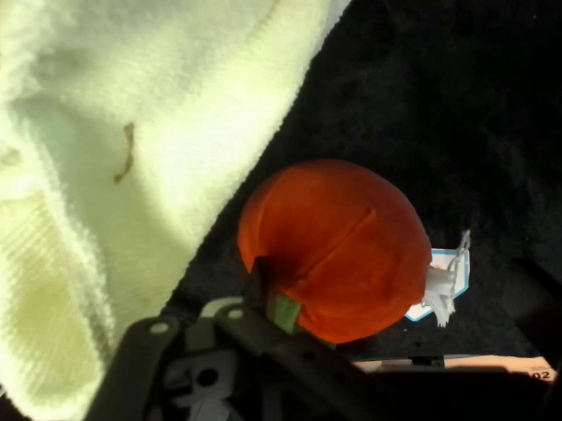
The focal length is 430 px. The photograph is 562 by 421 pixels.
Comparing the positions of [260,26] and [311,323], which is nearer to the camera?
[260,26]

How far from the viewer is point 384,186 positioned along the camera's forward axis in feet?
0.557

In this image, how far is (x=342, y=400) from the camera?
77mm

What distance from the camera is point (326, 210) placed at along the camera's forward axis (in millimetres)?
158

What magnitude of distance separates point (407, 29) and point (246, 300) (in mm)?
125

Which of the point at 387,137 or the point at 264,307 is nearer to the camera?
the point at 264,307

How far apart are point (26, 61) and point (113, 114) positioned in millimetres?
26

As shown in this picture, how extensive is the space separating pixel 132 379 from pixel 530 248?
0.191 m

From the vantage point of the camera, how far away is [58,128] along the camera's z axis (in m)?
0.111

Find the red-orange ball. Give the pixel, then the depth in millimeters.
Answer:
(338, 245), 154 millimeters

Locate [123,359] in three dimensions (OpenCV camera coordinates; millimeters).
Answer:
(-35, 33, 98)

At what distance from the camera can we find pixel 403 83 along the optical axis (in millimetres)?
182

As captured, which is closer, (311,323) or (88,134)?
(88,134)

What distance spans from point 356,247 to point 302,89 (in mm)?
80

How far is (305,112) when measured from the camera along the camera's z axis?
0.199m

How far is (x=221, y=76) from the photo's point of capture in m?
0.126

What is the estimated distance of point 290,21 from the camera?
0.118 metres

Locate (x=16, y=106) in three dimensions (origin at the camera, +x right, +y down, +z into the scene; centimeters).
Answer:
(-6.0, -2.4, 10.2)

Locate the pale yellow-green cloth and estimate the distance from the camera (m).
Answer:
[215, 128], 0.134 m
